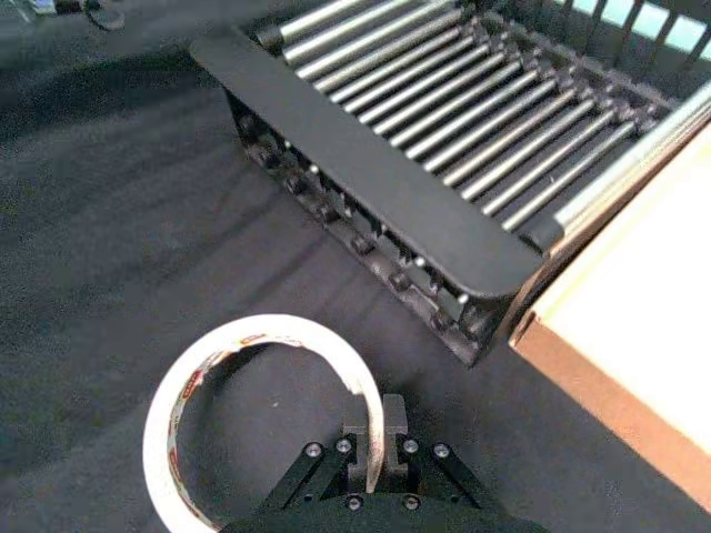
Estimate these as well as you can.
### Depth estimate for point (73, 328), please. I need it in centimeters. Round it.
25 cm

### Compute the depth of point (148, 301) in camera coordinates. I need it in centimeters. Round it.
25 cm

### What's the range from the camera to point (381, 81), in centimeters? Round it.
34 cm

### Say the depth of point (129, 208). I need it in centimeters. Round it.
29 cm

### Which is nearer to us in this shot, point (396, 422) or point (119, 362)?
point (396, 422)

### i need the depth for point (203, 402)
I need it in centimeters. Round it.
22 cm

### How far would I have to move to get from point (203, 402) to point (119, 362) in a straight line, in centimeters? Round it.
6 cm

